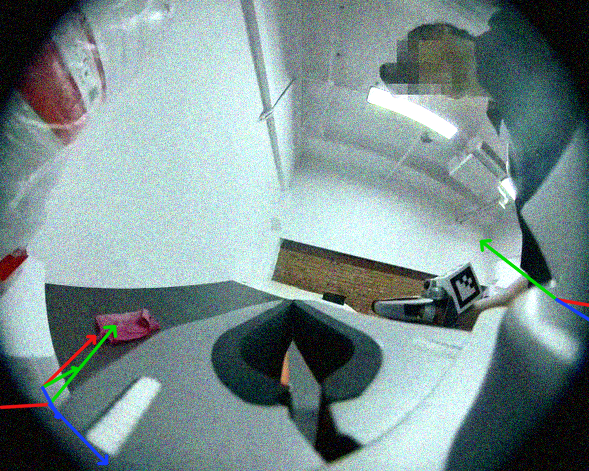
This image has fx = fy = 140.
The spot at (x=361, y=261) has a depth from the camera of 1.91 m.
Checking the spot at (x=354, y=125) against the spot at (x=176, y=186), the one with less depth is the spot at (x=176, y=186).
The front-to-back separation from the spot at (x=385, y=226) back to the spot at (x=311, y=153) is 0.30 m.
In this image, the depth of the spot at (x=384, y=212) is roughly 1.94 m.
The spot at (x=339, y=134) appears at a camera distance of 1.80 m.
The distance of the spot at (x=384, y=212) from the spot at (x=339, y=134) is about 1.40 m.
